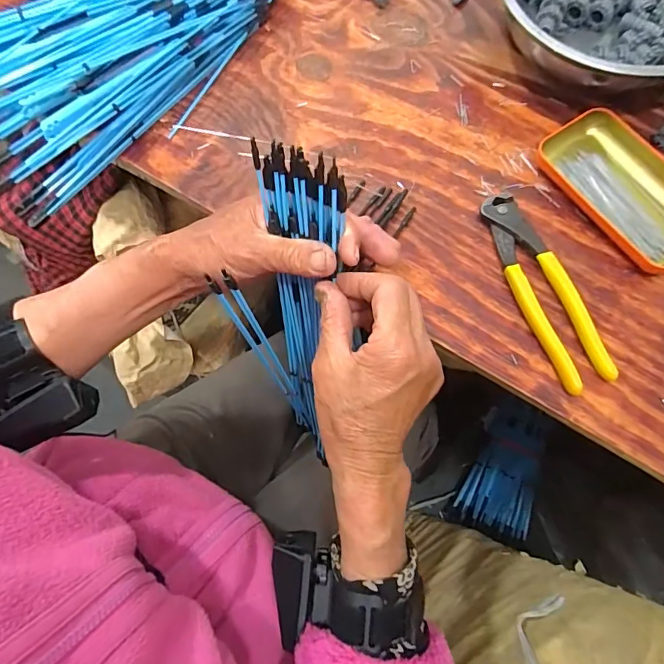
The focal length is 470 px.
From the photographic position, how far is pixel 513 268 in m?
0.370

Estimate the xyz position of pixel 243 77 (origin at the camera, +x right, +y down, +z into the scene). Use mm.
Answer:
(-87, -250, 459)

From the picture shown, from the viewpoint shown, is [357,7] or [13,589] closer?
[13,589]

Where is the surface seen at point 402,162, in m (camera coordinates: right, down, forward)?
(0.063, -0.151, 0.418)

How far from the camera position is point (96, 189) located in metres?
0.702

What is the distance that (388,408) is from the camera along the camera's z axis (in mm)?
279

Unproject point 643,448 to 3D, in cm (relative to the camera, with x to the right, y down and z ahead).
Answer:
(22.1, 8.3, 33.1)

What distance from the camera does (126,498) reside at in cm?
38.0

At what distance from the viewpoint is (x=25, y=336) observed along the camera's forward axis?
336 mm

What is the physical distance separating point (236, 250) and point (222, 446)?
0.325 m

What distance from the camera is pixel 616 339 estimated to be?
358 mm

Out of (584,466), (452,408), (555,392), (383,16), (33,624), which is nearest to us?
(33,624)

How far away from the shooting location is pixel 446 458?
101.5 centimetres

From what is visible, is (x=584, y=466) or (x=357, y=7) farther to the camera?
(x=584, y=466)

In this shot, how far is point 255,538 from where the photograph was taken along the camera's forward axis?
1.303ft

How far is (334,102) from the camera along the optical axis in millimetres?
442

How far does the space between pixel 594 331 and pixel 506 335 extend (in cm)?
6.4

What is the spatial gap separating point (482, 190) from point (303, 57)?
22.8 centimetres

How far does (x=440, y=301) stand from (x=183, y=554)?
285mm

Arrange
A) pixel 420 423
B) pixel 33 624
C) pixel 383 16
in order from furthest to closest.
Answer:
pixel 420 423
pixel 383 16
pixel 33 624

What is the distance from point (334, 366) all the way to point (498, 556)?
529mm

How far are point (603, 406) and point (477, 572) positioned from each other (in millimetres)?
424

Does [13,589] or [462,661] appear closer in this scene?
[13,589]
